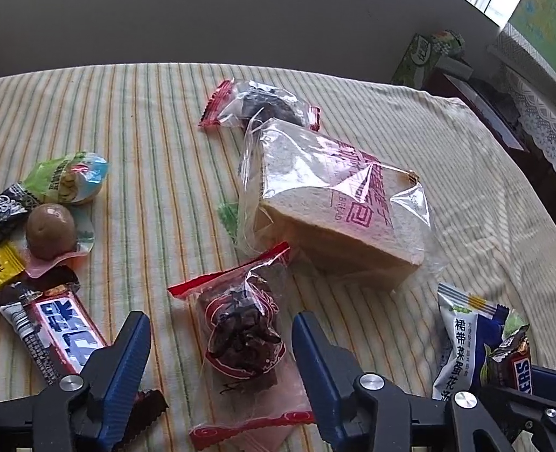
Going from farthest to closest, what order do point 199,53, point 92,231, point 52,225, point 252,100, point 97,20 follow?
point 199,53 → point 97,20 → point 252,100 → point 92,231 → point 52,225

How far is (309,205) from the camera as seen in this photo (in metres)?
0.15

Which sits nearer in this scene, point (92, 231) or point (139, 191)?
point (92, 231)

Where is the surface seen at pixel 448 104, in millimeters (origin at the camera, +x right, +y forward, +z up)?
(258, 421, 175)

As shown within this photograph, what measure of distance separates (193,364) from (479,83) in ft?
4.03

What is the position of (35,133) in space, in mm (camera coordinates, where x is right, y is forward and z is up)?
(-156, 168, 63)

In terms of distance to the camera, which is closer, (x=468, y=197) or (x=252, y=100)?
(x=252, y=100)

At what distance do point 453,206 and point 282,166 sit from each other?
0.619ft

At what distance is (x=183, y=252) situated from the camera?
15.9cm

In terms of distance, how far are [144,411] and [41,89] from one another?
239mm

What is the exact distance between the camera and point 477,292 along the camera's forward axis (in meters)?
0.21

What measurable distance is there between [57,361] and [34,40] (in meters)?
0.69

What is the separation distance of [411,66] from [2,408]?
1.06 meters

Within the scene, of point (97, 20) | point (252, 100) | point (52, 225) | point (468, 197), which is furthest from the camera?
point (97, 20)

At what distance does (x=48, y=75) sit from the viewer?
205mm

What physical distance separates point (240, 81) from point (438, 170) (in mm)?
203

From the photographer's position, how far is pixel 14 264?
117 millimetres

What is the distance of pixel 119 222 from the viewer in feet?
0.51

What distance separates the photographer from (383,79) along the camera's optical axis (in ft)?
3.01

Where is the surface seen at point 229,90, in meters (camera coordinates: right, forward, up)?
(-0.033, 0.229, 0.100)

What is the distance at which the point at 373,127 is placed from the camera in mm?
297

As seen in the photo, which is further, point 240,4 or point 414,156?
point 240,4

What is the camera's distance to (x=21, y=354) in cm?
10.0
